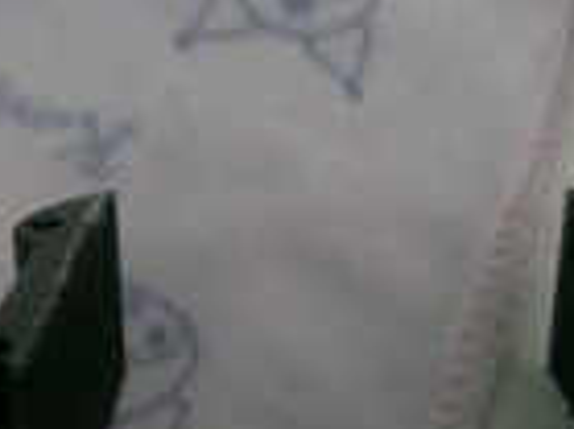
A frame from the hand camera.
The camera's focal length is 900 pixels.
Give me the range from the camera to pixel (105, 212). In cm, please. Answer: 9.1 cm, roughly.
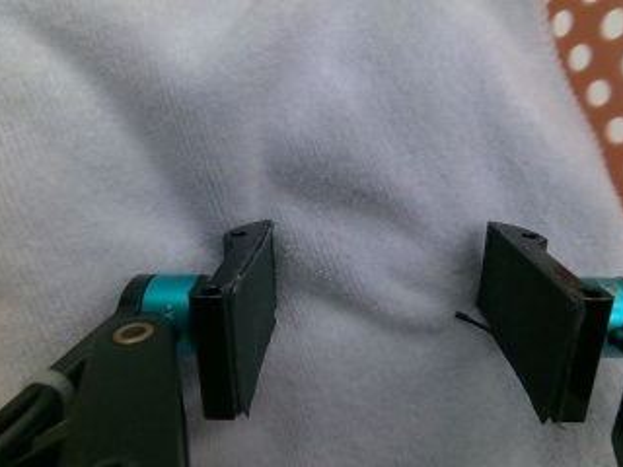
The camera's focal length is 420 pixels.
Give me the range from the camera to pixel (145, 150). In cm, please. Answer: 10.2 cm, roughly.
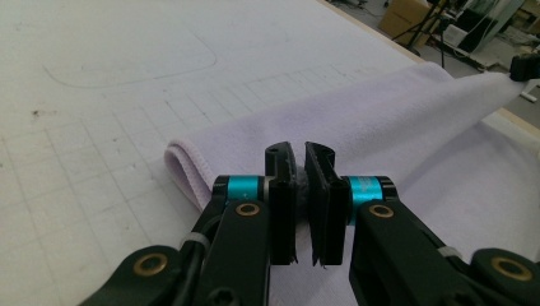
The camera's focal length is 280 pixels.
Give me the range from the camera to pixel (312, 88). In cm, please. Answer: 29.6 cm, roughly.
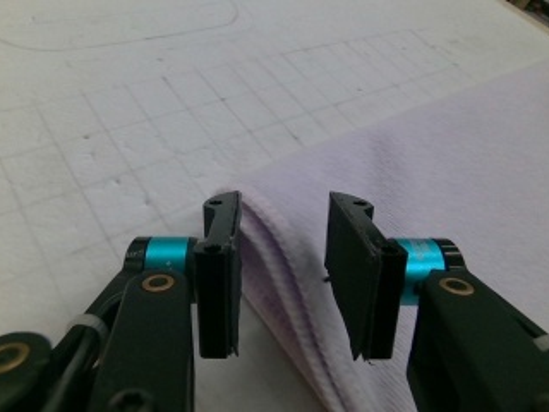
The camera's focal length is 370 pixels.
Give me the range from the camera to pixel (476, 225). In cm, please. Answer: 18.7 cm, roughly.
